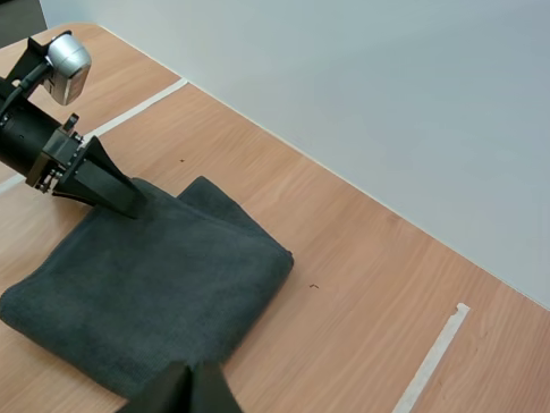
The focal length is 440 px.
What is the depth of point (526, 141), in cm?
36.6
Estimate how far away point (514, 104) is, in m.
0.354
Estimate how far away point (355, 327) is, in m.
0.418
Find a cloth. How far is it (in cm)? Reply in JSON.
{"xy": [132, 296], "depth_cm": 39.3}
